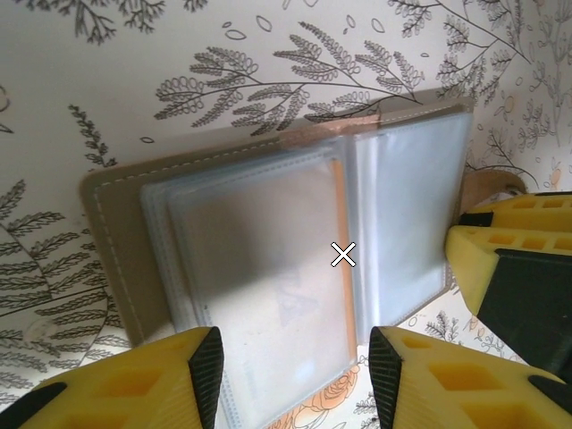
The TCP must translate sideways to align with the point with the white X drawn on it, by 19 millimeters right.
